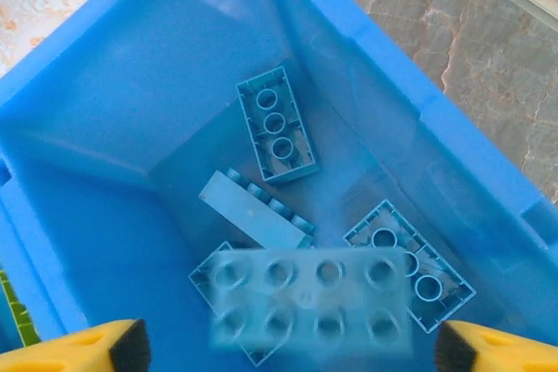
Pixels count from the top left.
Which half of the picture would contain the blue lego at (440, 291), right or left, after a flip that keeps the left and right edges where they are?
right
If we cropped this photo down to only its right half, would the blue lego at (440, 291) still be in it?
yes
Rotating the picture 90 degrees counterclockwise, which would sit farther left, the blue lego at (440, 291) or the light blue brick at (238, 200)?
the light blue brick
